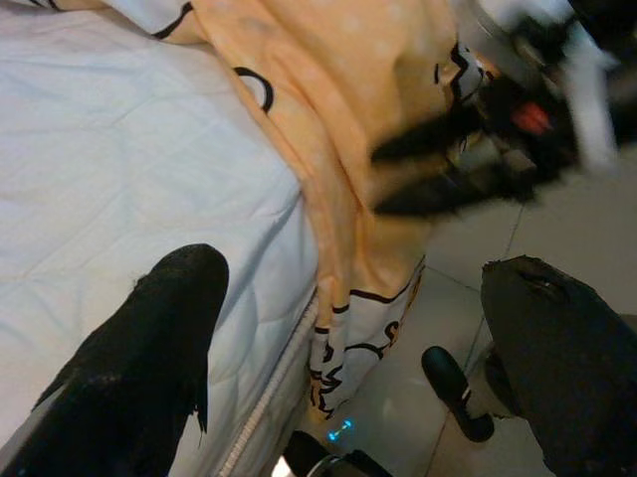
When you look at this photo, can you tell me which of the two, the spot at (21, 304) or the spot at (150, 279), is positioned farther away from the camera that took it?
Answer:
spot at (21, 304)
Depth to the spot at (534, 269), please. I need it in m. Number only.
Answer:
0.086
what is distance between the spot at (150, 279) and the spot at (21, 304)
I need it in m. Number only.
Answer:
0.207
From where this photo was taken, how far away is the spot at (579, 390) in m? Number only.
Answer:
0.067
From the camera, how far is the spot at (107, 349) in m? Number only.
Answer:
0.062
